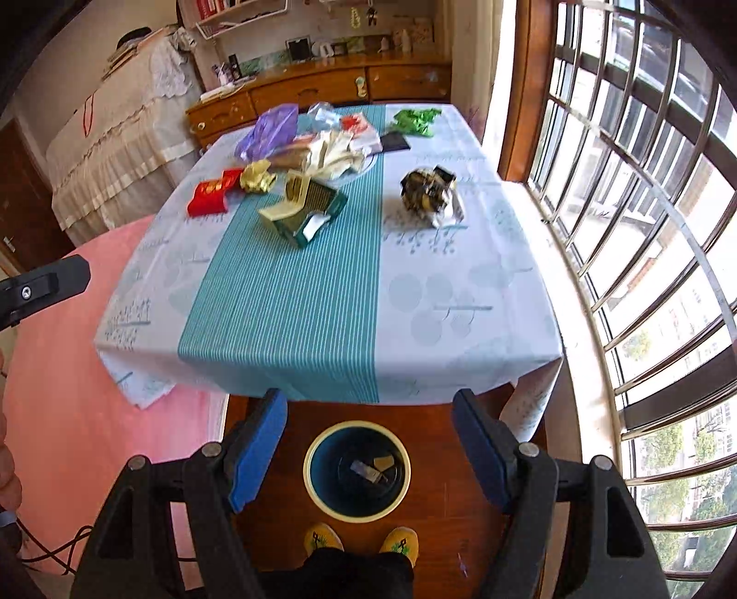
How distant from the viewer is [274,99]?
869 millimetres

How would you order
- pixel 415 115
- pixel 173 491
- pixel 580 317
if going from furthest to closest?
pixel 580 317
pixel 415 115
pixel 173 491

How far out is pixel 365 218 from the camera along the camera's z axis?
1.122ft

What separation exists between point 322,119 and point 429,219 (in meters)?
0.349

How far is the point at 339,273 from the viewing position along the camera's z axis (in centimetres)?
30.1

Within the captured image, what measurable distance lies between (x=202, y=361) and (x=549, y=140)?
3.683ft

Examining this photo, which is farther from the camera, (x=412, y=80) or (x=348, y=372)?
(x=412, y=80)

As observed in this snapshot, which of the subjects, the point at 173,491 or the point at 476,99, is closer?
the point at 173,491

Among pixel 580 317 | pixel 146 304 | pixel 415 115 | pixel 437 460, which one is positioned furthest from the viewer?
pixel 437 460

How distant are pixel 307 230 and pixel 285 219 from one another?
0.036 meters

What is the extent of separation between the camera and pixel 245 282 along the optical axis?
0.311 metres

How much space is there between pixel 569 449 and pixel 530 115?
3.380 ft

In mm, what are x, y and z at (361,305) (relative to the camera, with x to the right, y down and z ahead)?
(-7, -12, 279)

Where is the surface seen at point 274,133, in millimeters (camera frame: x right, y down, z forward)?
(-170, -330, 407)

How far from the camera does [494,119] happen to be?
2.179 ft

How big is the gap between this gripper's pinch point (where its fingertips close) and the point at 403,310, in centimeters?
15.3

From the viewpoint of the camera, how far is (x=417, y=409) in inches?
33.80

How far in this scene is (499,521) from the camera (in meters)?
0.643

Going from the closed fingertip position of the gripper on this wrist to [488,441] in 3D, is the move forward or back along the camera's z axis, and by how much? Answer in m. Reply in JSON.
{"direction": "back", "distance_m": 0.053}

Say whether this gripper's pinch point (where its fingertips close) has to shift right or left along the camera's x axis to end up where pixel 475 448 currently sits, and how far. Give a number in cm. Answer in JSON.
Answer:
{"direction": "right", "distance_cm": 3.6}

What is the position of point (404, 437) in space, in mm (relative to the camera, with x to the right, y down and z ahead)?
(112, 373, 819)

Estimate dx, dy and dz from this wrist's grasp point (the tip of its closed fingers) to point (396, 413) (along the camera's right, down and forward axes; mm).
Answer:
(87, 269, 729)

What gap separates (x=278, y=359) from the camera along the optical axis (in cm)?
26.0

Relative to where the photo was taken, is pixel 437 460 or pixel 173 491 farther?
pixel 437 460

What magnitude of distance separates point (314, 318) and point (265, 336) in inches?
2.13

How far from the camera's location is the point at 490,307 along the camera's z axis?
263 mm

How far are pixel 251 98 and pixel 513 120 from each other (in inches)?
40.81
